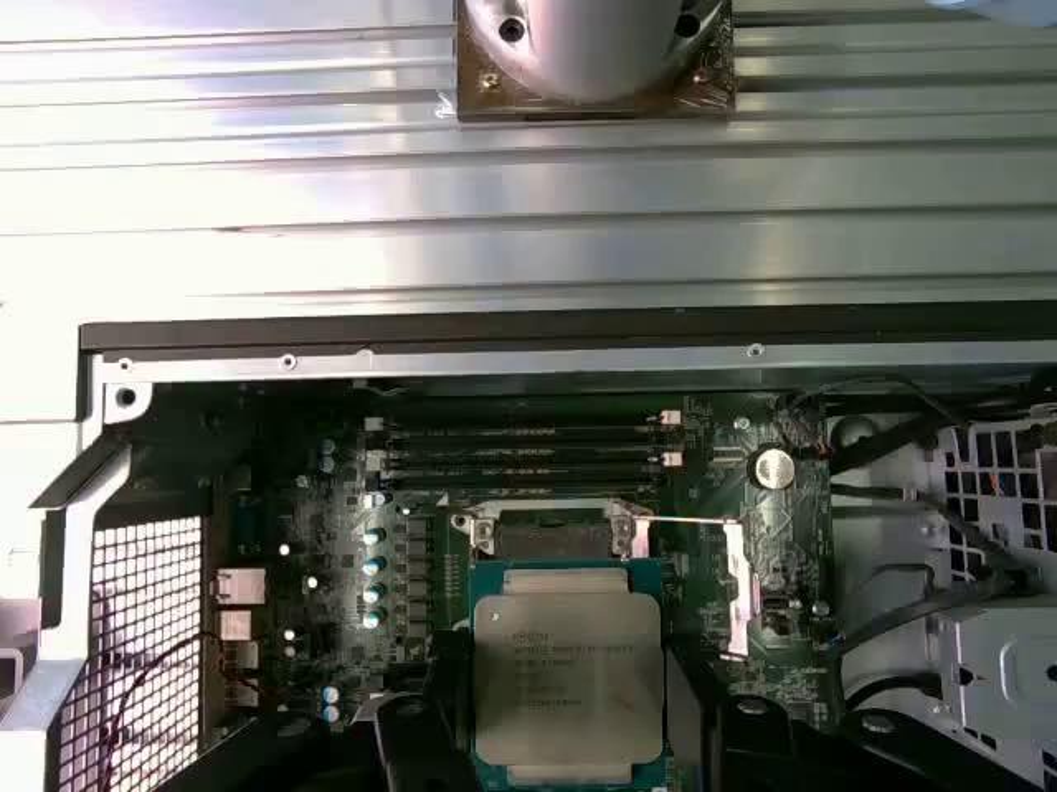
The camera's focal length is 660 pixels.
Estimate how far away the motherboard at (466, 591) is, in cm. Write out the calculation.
Physical span ≈ 28.5 cm
Endpoints: (266, 591), (833, 591)
Apparent span = 833 - 266 = 567 px
Depth = focal length * physical span / apparent span = 660 * 28.5 / 567 = 33.2 cm
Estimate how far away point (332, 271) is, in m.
0.36
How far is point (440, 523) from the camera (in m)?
0.34
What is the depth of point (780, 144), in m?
0.36
